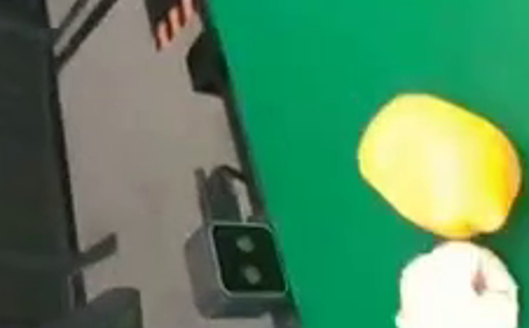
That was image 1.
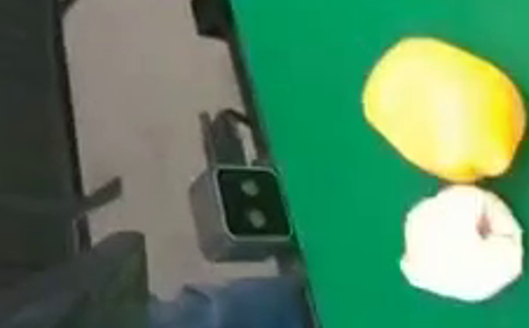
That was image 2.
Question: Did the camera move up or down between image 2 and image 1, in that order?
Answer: up

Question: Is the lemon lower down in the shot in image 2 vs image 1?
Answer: no

